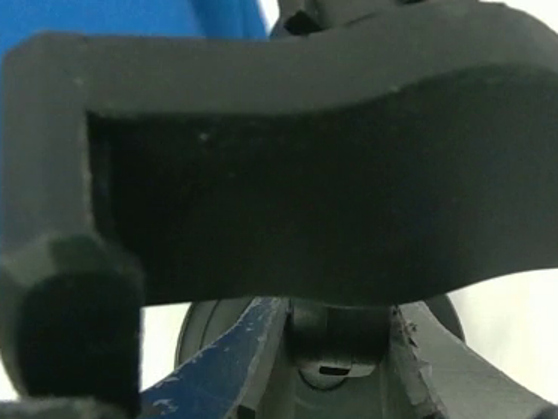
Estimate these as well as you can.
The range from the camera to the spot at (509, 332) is 30.0 centimetres.
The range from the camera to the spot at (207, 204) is 7.3 centimetres.
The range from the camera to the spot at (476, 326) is 29.9 centimetres.
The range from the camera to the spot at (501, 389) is 7.8 centimetres.
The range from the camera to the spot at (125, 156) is 6.6 centimetres.
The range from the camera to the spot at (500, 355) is 29.7 centimetres.
